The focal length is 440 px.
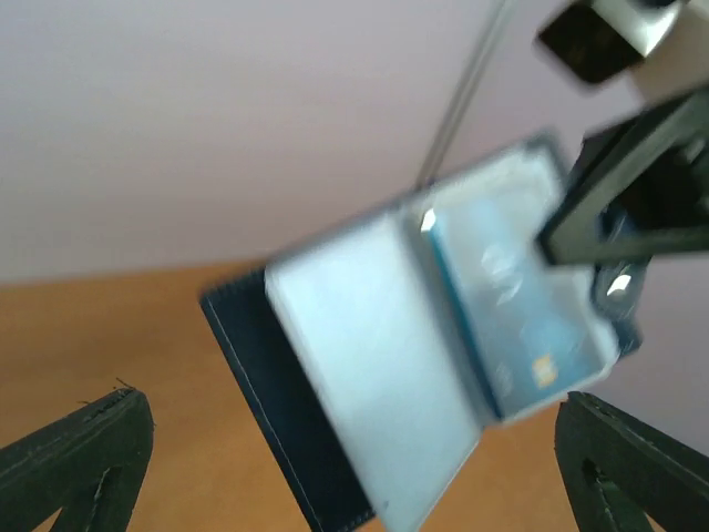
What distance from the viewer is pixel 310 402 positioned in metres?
0.153

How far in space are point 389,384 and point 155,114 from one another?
50.8cm

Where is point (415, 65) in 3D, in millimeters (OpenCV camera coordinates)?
(115, -348, 763)

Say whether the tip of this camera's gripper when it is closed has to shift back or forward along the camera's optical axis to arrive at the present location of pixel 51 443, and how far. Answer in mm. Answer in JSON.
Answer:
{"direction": "back", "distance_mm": 27}

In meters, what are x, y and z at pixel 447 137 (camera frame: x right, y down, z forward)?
(0.199, -0.258, 0.896)

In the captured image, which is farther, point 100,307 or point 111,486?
point 100,307

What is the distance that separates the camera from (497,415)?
0.165m

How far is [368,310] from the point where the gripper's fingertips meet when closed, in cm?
5.0

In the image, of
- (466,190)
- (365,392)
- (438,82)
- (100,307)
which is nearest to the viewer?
(365,392)

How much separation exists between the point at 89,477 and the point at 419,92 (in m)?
0.832

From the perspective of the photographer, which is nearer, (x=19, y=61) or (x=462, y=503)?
(x=19, y=61)

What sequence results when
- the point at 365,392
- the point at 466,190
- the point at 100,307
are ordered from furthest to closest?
the point at 100,307 > the point at 466,190 > the point at 365,392

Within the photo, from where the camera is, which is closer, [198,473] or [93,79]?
[198,473]

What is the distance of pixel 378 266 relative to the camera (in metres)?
0.148

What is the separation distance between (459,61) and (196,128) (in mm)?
531

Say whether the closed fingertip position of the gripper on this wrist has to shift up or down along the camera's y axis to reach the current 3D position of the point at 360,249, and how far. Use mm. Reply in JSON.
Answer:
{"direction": "up", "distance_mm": 38}

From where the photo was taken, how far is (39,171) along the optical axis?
1.562ft

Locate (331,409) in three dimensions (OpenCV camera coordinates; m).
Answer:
(-0.006, 0.043, 0.126)

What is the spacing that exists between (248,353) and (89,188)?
19.06 inches

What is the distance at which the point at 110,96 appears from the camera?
0.481 meters

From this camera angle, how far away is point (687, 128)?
0.162 metres

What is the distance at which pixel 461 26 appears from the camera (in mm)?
781

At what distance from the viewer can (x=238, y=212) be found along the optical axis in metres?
0.690

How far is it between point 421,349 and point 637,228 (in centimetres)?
12.0

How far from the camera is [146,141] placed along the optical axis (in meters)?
0.535

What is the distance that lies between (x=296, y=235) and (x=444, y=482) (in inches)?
26.94

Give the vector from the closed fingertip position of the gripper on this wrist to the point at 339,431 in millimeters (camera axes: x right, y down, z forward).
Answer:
(-4, 15, 31)
